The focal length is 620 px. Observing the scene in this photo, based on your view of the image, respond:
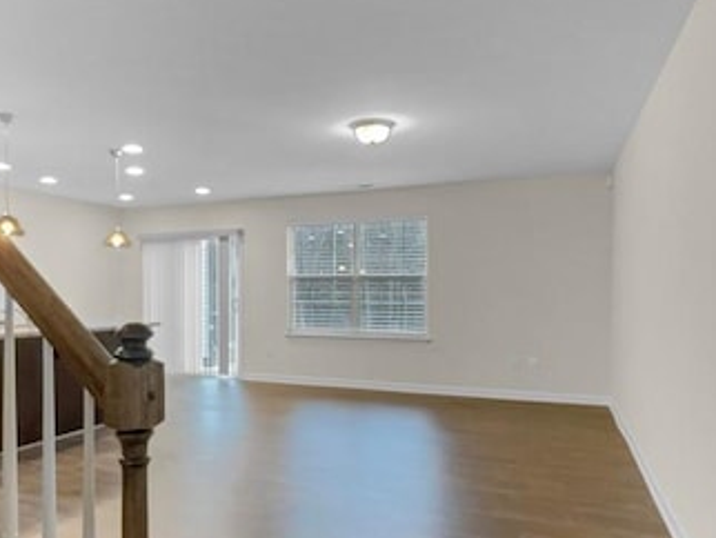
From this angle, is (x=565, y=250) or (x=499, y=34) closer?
(x=499, y=34)

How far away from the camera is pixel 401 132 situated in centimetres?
484

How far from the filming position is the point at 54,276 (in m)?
7.56

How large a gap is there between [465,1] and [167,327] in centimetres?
691

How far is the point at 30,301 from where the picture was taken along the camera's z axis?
1.11m

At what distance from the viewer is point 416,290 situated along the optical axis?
24.4ft

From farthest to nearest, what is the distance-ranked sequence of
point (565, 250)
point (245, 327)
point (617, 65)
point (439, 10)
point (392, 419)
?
point (245, 327) → point (565, 250) → point (392, 419) → point (617, 65) → point (439, 10)

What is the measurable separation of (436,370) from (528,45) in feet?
15.1

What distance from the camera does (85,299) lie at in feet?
26.5

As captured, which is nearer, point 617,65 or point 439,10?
point 439,10

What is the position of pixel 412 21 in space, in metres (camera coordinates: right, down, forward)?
(0.22, -1.10, 2.87)

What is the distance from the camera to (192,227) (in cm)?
840

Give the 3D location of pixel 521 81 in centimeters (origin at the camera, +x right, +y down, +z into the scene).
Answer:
(91, -107, 375)

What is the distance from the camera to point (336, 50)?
124 inches

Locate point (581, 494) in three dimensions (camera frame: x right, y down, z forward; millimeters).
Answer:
(1284, 1335, 3726)

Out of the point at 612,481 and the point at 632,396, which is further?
the point at 632,396

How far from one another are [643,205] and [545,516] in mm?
2151

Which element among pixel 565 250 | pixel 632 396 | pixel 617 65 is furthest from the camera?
pixel 565 250

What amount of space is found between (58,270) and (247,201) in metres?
2.64

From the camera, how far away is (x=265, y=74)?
3.46 metres

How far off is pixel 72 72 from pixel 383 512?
297 centimetres

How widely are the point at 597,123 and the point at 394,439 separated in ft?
9.18

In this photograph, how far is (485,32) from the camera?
3044 millimetres
